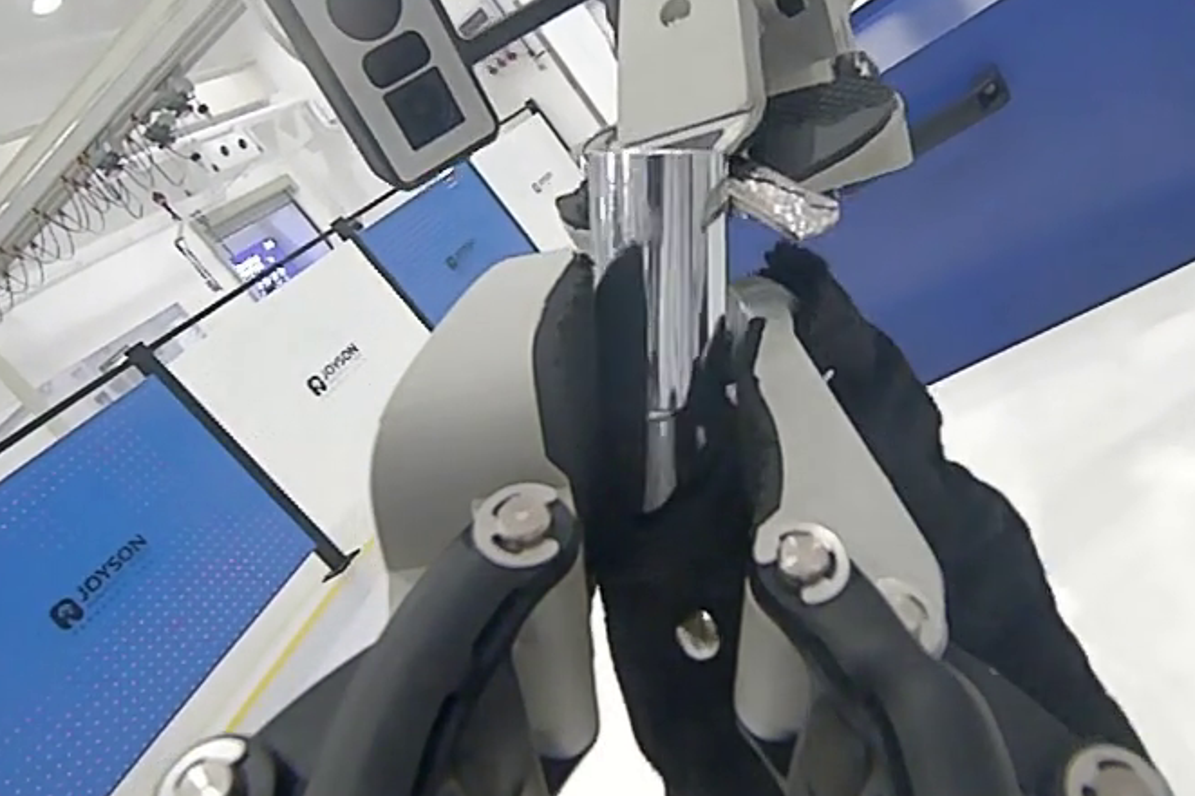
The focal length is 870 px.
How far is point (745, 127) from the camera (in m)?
0.123
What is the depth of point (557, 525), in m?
0.089
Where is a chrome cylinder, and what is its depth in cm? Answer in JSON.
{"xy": [660, 205], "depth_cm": 12.0}
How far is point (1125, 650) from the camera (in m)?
0.373
